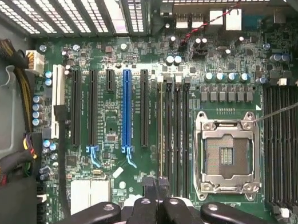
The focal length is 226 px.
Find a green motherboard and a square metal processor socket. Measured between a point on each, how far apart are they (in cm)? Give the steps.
Green motherboard: pixel (150, 61), depth ≈ 27.2 cm
Square metal processor socket: pixel (228, 154), depth ≈ 26.2 cm
Gap across the image ≈ 14.3 cm
Depth gap = 27.2 - 26.2 = 1.0 cm
Total distance = √(gap across the image² + depth gap²) = √(14.3² + 1.0²) = 14.3 cm
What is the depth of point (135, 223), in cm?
8.7
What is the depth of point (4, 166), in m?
0.202
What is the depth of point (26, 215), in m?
0.226
